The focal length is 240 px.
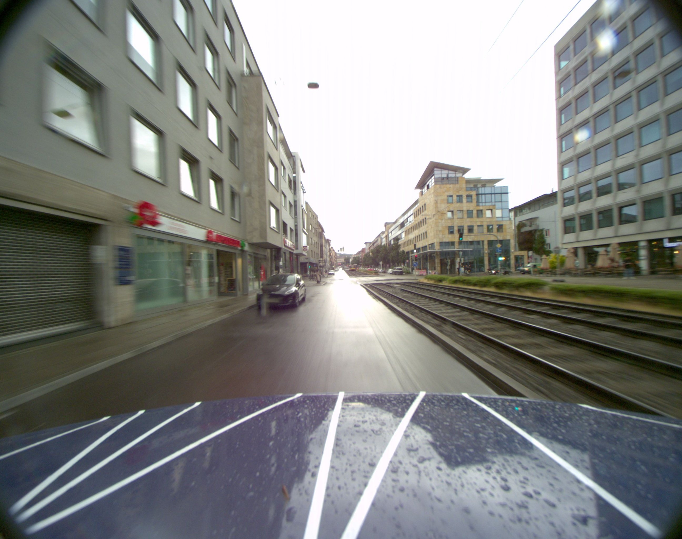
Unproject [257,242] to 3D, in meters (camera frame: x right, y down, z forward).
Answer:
(-5.51, -1.92, 15.59)

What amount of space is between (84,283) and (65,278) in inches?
15.6

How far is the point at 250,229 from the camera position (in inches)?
614

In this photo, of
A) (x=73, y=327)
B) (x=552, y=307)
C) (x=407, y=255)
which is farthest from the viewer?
(x=407, y=255)

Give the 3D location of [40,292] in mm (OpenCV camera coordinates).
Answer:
(-6467, 435, 5129)

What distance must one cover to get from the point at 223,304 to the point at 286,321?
527 cm

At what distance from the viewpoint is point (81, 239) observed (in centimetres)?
610

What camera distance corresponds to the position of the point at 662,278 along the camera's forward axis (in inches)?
667

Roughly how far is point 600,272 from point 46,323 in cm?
3718

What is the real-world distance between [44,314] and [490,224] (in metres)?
60.8

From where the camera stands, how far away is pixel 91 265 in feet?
20.0

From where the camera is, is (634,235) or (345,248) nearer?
(634,235)

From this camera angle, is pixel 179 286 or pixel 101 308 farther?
pixel 179 286

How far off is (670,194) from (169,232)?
35.3 m

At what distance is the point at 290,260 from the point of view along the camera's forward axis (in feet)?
100

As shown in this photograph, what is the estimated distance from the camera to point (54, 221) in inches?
201

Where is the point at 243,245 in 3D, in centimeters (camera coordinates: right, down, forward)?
(-605, -161, 1467)

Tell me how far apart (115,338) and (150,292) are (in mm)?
2903

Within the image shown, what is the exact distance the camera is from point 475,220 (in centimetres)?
5111

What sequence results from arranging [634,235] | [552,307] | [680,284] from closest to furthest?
[552,307] → [680,284] → [634,235]

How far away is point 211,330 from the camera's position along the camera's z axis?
22.6 feet

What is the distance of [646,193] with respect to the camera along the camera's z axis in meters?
21.2
